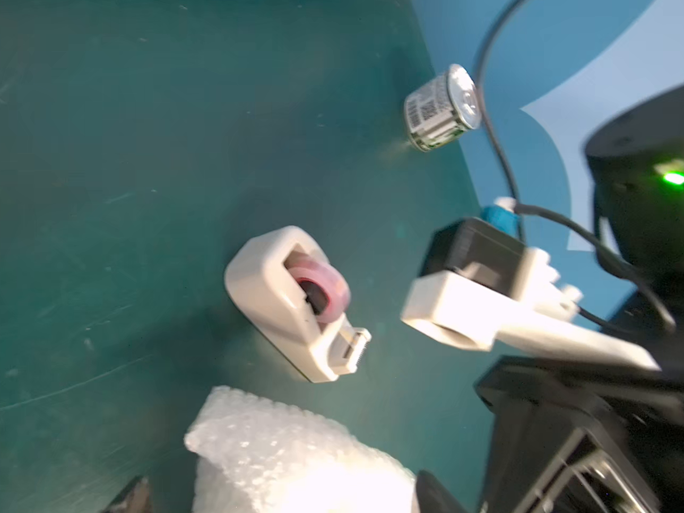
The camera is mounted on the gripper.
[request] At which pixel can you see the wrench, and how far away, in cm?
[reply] not in the image
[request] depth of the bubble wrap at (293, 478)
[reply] approximately 16.5 cm
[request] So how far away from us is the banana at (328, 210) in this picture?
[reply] not in frame
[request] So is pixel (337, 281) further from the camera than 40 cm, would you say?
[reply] nope
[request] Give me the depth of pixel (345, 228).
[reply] approximately 34.2 cm
